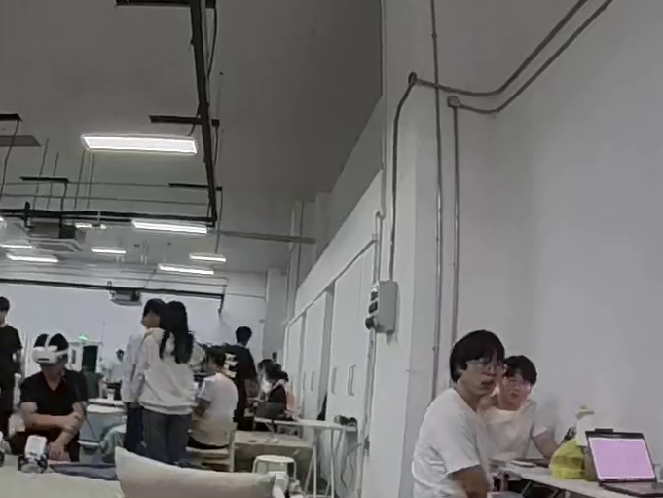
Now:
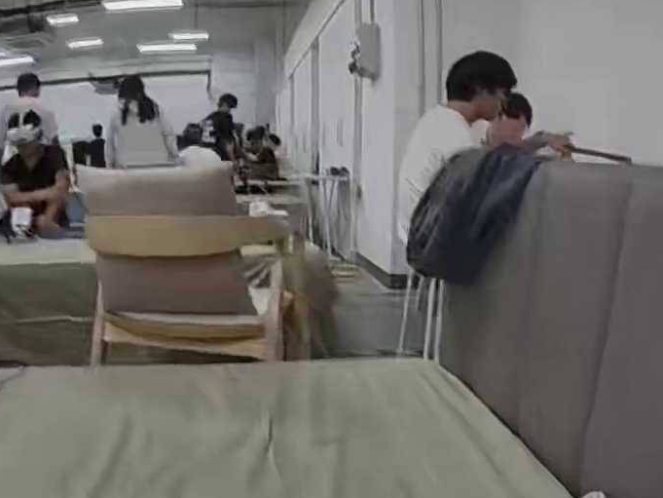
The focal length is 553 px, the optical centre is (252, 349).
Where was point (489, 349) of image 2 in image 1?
out of view
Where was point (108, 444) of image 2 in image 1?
out of view
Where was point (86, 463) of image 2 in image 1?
out of view
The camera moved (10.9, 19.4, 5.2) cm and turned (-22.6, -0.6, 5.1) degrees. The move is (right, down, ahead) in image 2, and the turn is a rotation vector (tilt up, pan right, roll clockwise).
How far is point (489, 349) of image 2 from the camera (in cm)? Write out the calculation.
Same point in image 1: out of view, so can't triangulate
Depth by eye: about 78.6 cm
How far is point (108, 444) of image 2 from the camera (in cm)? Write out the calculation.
Same point in image 1: out of view, so can't triangulate
Depth by eye: about 71.5 cm
